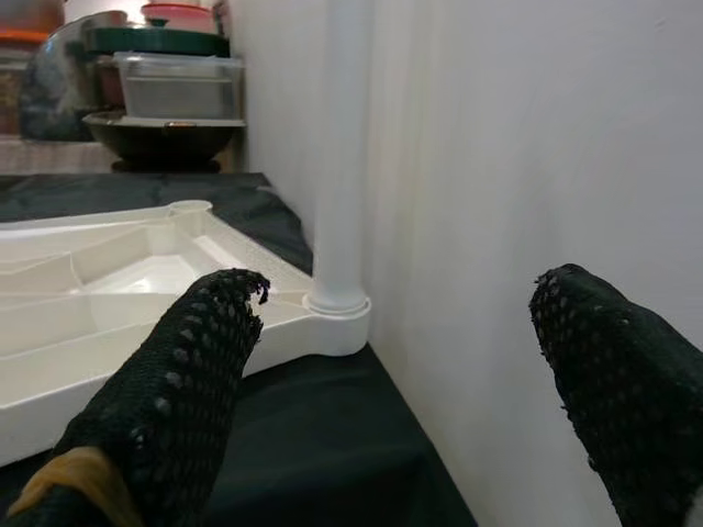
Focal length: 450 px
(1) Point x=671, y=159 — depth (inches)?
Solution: 7.7 in.
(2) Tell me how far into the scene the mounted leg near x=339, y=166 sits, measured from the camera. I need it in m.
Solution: 0.297 m.
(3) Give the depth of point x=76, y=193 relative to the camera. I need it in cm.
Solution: 80.5 cm.
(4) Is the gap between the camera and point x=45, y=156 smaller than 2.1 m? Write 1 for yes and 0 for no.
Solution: 1
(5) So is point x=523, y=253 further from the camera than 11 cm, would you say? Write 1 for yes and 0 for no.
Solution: 1
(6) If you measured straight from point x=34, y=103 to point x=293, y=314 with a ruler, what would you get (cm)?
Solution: 123.9 cm.
